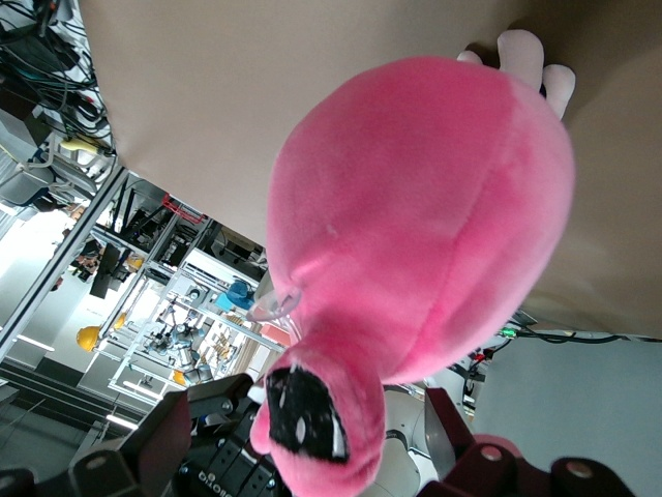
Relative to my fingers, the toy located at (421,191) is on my right.
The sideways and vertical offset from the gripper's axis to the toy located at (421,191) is 49 mm right and 84 mm up.
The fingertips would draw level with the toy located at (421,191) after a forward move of 17 mm.
